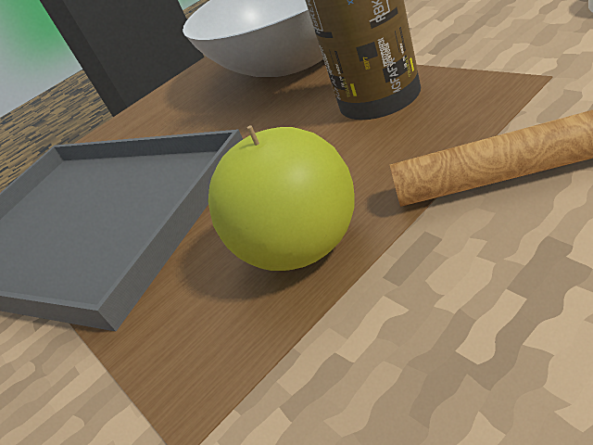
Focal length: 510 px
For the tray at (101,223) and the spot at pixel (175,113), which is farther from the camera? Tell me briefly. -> the spot at pixel (175,113)
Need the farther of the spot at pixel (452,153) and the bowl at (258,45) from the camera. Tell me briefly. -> The bowl at (258,45) is more distant.
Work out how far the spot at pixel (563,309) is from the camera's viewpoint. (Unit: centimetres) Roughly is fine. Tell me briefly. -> Maybe 22 centimetres.
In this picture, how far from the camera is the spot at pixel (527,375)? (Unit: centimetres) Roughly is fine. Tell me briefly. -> That's 20 centimetres.
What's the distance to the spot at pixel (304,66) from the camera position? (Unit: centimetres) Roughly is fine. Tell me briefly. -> Its depth is about 48 centimetres.
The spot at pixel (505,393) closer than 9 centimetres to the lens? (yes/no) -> No.
